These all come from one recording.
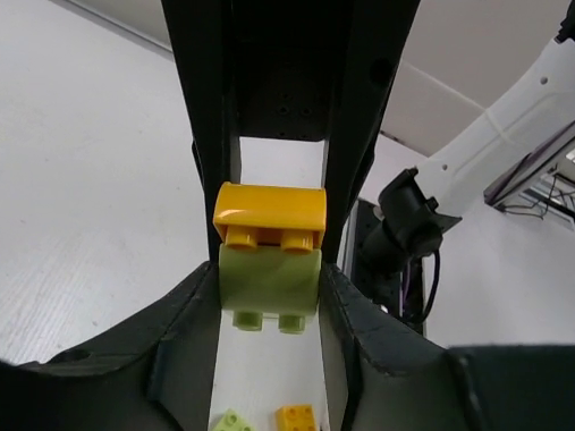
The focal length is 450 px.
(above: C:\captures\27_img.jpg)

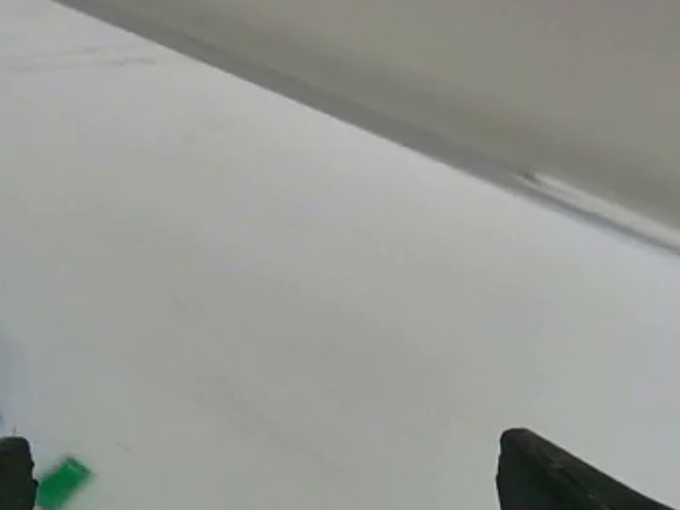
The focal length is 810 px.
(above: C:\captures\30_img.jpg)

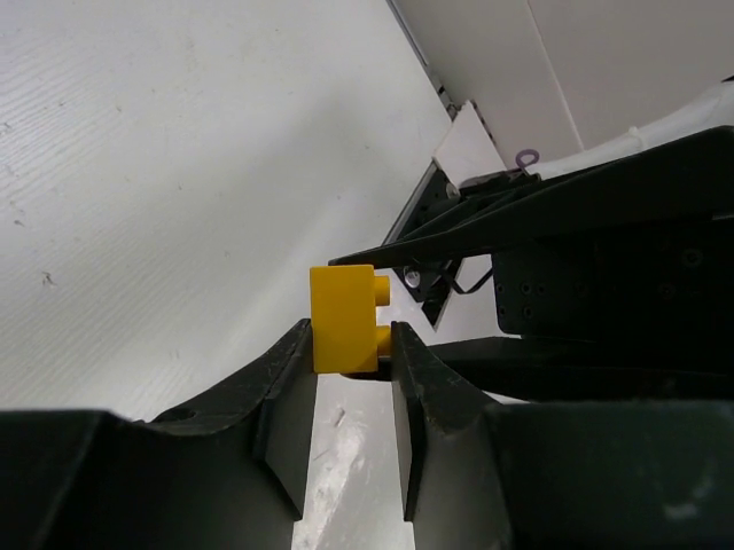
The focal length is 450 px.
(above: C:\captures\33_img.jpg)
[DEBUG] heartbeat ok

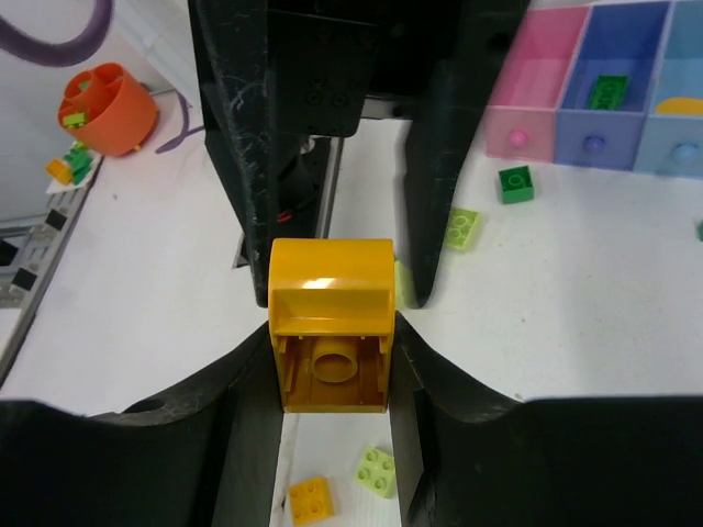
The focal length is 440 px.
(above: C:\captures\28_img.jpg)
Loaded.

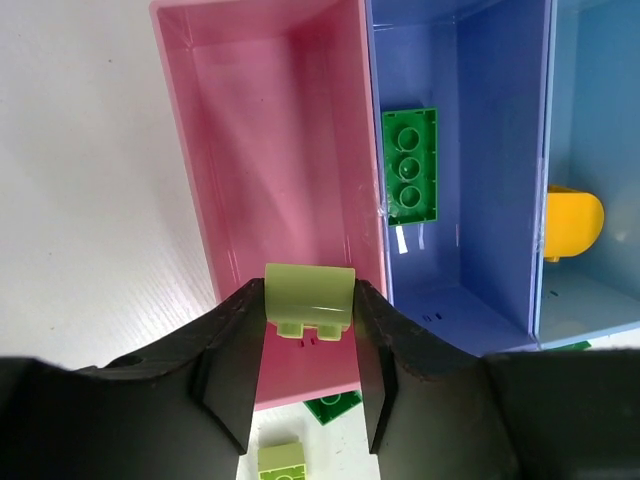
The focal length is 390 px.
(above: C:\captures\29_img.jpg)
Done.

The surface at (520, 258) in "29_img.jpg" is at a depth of 7.5 in.
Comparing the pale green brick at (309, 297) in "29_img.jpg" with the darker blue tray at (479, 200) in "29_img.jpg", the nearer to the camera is the pale green brick.
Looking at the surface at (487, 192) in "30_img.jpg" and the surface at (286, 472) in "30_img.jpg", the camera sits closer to the surface at (286, 472) in "30_img.jpg".
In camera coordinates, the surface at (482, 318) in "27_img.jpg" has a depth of 24.7 in.
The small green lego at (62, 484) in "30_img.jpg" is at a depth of 16.6 in.
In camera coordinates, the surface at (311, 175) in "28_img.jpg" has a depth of 22.9 in.
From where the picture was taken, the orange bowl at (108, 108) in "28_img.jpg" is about 28.0 in away.
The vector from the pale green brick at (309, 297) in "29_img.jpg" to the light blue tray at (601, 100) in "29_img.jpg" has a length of 7.9 in.
